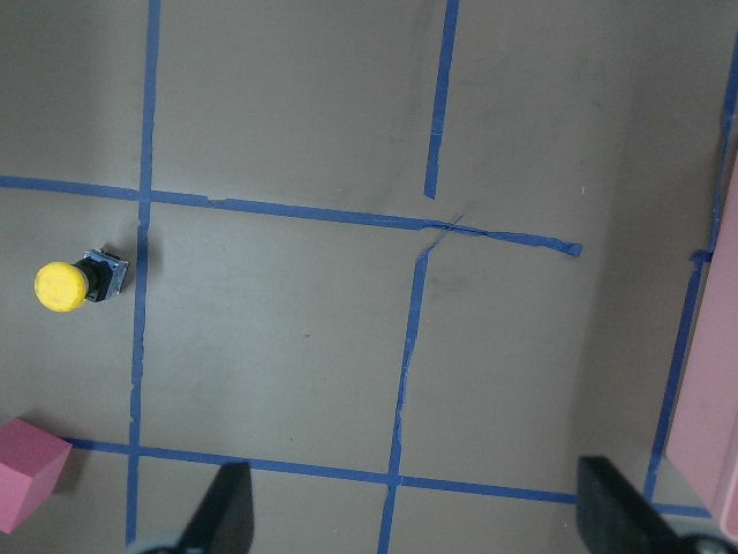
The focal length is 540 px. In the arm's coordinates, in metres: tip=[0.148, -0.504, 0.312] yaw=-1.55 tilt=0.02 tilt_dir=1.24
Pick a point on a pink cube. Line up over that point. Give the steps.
Pink cube: pixel (31, 455)
Going straight down, the gripper lands at: (393, 309)
Offset right in the image ≈ -0.320 m
Offset up in the image ≈ -0.117 m
Image right, in the arm's axes = (cos(yaw), sin(yaw)) = (cos(-1.55), sin(-1.55)) = (0.021, -1.000)
Image up, in the arm's axes = (-sin(yaw), cos(yaw)) = (1.000, 0.021)
Move = offset right × image right + offset up × image up = -0.320 × (0.021, -1.000) + (-0.117) × (1.000, 0.021) = (-0.124, 0.318) m
Goal = tip + move = (0.148, -0.504) + (-0.124, 0.318) = (0.024, -0.186) m
Length of the move = √((-0.124)² + 0.318²) = 0.341 m
Lined up to begin with (within 0.02 m)? 0.341 ≥ 0.02, so no
